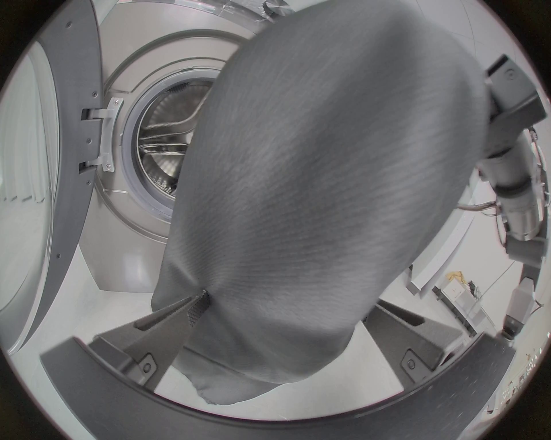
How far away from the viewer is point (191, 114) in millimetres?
390

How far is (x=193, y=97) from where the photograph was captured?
361mm

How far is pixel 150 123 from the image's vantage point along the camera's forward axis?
0.348 metres

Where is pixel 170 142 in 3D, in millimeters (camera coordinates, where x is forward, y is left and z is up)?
(414, 360, 266)

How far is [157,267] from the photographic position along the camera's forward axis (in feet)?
1.064

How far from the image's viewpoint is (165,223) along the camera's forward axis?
0.952 ft

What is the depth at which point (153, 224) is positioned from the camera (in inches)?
10.87

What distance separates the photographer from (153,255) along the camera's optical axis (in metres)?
0.303

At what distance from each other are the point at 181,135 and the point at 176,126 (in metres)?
0.036

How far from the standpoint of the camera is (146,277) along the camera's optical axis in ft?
1.055

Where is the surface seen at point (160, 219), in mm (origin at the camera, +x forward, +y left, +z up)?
(275, 250, 0)

